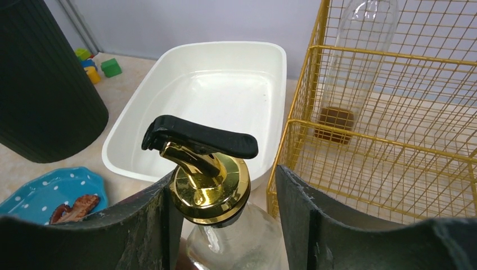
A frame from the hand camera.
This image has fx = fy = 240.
* **the blue plate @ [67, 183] lateral side vs the fingertips:** left
* **measured fingertip distance to the gold pourer cap:** 5.2 cm
* **forward TCP travel left to the blue plate:** 13.3 cm
